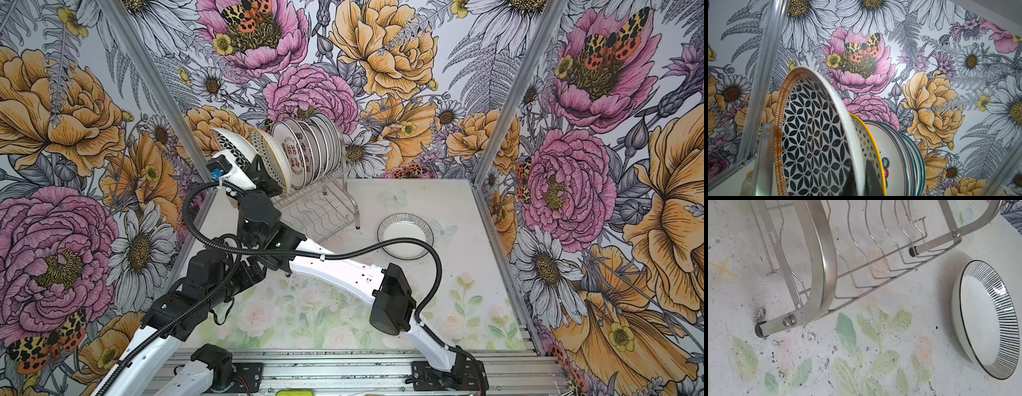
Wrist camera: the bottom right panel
Q: Who is nearer to the camera, the striped-rim plate at (985, 319) or the dish rack at (816, 256)?
A: the dish rack
Q: Who is nearer to the camera, pixel (996, 347) or pixel (822, 351)?
A: pixel (822, 351)
Q: Who is nearer to the camera, pixel (945, 394) or pixel (709, 205)?
A: pixel (709, 205)
